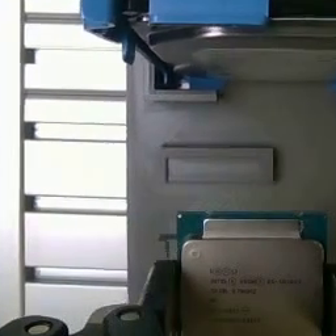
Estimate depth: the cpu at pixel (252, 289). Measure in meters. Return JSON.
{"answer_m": 0.138}
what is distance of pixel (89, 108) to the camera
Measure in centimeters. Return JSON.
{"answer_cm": 27.8}
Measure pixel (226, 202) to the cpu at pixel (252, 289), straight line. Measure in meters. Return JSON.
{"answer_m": 0.122}
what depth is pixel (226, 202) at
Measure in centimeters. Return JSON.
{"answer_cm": 25.9}
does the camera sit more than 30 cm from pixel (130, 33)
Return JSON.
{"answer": false}
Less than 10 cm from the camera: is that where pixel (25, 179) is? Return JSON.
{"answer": false}
